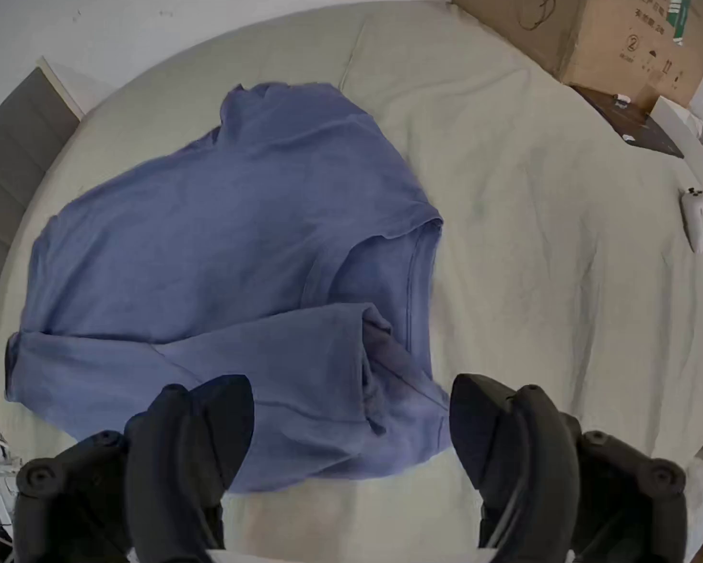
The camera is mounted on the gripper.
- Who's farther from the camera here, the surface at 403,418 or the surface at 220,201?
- the surface at 220,201
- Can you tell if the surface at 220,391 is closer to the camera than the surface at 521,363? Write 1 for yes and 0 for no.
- 1
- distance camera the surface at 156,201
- 0.271 metres
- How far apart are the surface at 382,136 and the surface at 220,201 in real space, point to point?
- 0.183 metres
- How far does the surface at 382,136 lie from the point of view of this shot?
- 0.256 metres
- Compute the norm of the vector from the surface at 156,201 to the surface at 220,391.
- 0.297 metres
